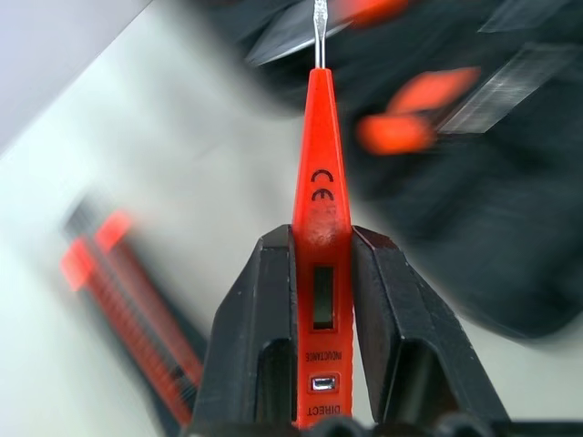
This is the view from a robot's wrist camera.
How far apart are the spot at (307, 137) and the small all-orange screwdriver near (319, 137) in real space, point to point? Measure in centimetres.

0.3 cm.

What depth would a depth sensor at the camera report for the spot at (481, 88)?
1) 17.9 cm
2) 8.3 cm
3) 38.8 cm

1

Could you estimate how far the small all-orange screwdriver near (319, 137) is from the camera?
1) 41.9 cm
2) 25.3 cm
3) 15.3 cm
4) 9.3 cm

4

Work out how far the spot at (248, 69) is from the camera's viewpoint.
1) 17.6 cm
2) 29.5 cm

1

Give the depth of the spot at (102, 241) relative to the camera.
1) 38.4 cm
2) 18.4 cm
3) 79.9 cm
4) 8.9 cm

2

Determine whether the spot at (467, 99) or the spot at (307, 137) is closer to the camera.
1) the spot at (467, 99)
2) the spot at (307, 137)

2

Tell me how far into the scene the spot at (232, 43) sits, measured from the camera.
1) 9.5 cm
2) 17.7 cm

2

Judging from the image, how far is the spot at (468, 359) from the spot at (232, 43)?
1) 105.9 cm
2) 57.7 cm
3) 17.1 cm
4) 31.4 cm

3

